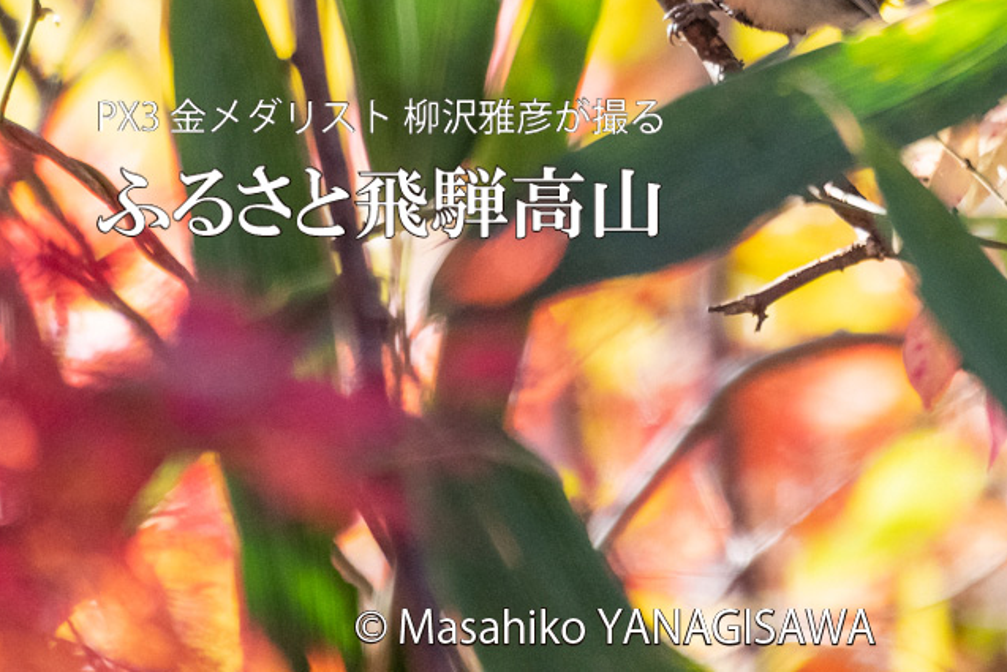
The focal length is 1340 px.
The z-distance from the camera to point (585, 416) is 61.3cm.
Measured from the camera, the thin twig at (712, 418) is 55.7cm away.
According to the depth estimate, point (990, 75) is 32.8cm from the camera.
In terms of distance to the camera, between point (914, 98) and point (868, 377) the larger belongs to point (868, 377).
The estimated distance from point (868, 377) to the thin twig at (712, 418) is 10.5cm.
